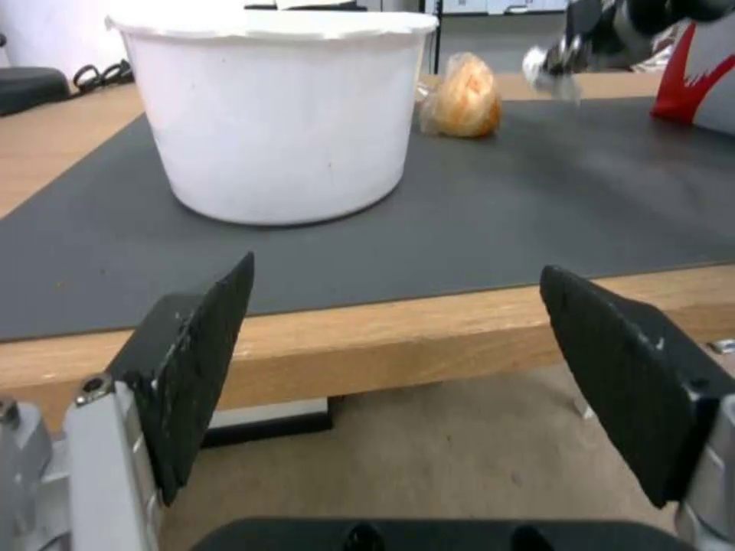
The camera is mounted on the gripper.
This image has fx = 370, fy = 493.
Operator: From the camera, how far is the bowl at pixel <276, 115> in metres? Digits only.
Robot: 0.216
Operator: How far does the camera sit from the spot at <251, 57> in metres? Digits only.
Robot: 0.198
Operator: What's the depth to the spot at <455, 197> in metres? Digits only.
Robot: 0.301
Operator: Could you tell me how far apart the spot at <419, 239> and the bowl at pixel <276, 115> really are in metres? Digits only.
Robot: 0.108
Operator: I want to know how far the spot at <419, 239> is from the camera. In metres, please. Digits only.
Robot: 0.251
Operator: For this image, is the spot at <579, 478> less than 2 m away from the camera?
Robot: yep
